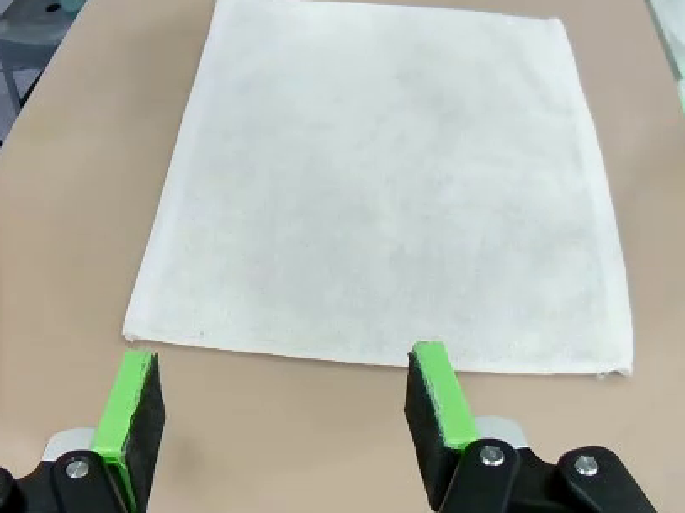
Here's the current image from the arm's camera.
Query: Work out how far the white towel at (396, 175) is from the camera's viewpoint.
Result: 0.448 m
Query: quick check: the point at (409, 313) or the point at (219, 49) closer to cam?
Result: The point at (409, 313)
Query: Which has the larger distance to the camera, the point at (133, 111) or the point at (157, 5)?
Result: The point at (157, 5)
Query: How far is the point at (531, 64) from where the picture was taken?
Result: 0.519 m
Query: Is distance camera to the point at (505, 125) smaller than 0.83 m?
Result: Yes
